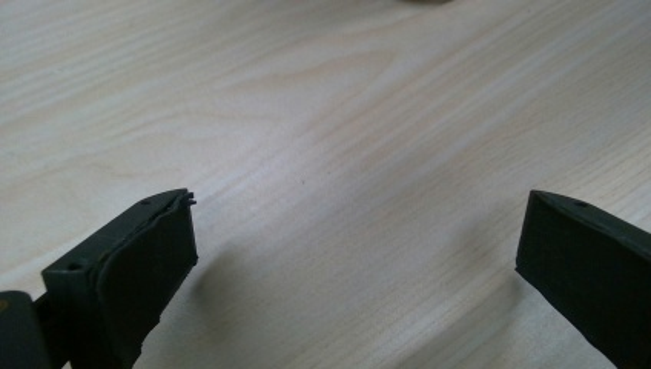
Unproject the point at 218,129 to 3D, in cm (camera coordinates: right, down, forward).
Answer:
(-3.8, -2.0, 12.2)

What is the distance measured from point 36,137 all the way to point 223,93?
0.07m

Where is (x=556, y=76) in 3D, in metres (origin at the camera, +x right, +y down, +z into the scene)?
(0.092, -0.042, 0.130)

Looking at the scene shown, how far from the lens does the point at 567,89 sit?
12.7cm

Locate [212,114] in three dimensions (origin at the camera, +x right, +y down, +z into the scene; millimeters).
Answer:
(-42, -26, 125)

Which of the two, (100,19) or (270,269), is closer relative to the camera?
(270,269)

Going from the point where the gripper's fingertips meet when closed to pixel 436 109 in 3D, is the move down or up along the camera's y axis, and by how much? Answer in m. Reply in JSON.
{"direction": "up", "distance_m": 0.034}

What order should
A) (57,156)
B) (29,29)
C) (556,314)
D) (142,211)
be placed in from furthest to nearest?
(29,29) > (57,156) > (556,314) > (142,211)

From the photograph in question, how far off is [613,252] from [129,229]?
0.09 m

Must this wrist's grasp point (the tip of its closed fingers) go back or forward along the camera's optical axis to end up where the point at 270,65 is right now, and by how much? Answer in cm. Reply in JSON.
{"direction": "forward", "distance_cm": 2.2}

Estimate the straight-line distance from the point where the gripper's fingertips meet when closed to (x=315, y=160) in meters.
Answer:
0.02

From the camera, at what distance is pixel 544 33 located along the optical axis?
140 mm

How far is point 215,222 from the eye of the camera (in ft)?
0.34

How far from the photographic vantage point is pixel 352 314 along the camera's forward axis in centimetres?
9.6

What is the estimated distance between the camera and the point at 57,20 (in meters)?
0.15

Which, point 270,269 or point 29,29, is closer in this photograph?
point 270,269

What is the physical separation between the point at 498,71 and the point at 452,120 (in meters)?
0.03

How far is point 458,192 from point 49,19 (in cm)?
19.1

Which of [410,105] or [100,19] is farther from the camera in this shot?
[100,19]

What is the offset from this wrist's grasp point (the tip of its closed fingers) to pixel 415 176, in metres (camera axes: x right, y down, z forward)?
(0.020, -0.009, 0.000)

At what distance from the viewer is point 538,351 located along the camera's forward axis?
0.294ft

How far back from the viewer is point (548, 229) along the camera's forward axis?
7.5cm

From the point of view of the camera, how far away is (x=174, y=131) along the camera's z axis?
12.2cm

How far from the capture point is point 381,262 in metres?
0.10

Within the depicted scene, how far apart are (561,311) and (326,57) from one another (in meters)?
0.11

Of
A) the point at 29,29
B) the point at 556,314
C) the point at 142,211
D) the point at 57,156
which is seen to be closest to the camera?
the point at 142,211

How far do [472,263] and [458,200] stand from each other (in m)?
0.02
